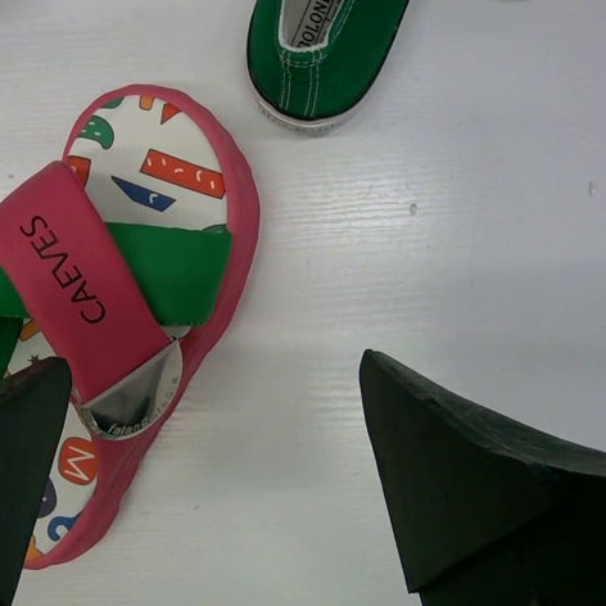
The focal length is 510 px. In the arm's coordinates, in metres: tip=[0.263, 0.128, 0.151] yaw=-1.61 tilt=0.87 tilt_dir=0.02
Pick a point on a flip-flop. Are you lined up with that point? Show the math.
Flip-flop: pixel (127, 240)
Going straight down, the gripper lands at: (237, 335)
Gap right in the image: about -0.041 m
Gap up in the image: about 0.044 m
Image right, in the arm's axes = (cos(yaw), sin(yaw)) = (cos(-1.61), sin(-1.61)) = (-0.039, -0.999)
Image up, in the arm's axes = (-sin(yaw), cos(yaw)) = (0.999, -0.039)
Move = gap right * image right + gap up * image up = -0.041 * (-0.039, -0.999) + 0.044 * (0.999, -0.039) = (0.046, 0.039) m
Target = tip + move = (0.263, 0.128) + (0.046, 0.039) = (0.309, 0.167) m
Distance to move = sqrt(0.046^2 + 0.039^2) = 0.060 m
Lined up (within 0.02 m)? 0.060 >= 0.02, so no
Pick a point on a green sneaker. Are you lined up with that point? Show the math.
Green sneaker: pixel (319, 48)
Going straight down, the gripper lands at: (237, 335)
Gap right in the image: about 0.037 m
Gap up in the image: about 0.114 m
Image right, in the arm's axes = (cos(yaw), sin(yaw)) = (cos(-1.61), sin(-1.61)) = (-0.039, -0.999)
Image up, in the arm's axes = (-sin(yaw), cos(yaw)) = (0.999, -0.039)
Move = gap right * image right + gap up * image up = 0.037 * (-0.039, -0.999) + 0.114 * (0.999, -0.039) = (0.112, -0.041) m
Target = tip + move = (0.263, 0.128) + (0.112, -0.041) = (0.375, 0.087) m
Distance to move = sqrt(0.112^2 + (-0.041)^2) = 0.119 m
Lined up (within 0.02 m)? 0.119 >= 0.02, so no
